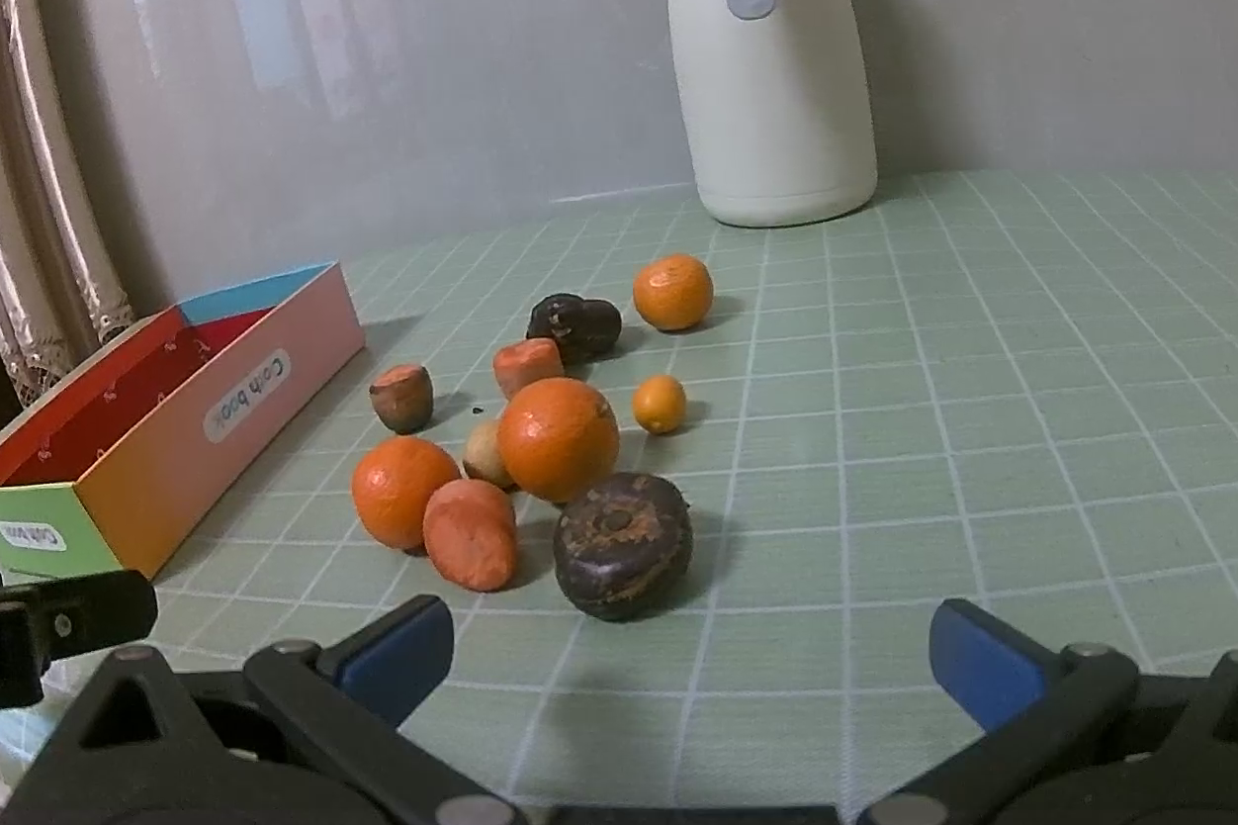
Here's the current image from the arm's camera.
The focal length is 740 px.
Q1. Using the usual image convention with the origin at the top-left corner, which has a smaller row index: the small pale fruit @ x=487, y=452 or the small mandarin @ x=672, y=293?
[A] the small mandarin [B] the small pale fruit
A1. A

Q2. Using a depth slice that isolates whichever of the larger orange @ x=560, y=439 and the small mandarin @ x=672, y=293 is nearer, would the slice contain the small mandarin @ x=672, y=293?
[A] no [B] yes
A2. A

